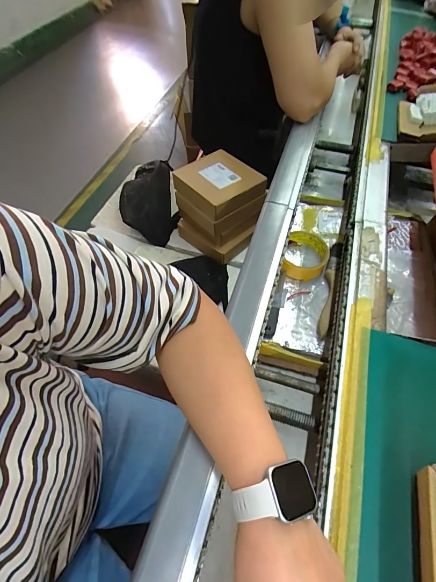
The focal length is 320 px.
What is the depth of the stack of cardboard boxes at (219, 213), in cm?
73.5
